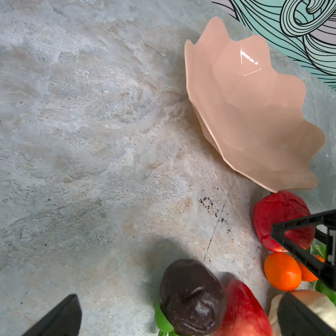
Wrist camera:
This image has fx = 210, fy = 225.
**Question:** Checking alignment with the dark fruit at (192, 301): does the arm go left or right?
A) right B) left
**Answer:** A

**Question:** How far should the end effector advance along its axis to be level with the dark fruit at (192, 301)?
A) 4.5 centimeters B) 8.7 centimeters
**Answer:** A

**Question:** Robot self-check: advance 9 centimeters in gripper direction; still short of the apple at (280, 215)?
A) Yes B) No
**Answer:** A

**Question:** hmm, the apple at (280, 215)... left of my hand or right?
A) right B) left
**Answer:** A

